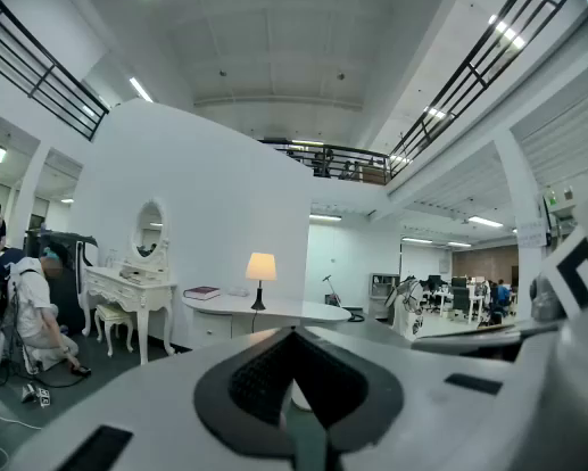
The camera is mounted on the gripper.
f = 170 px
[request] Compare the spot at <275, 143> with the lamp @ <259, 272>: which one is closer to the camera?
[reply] The lamp @ <259, 272>.
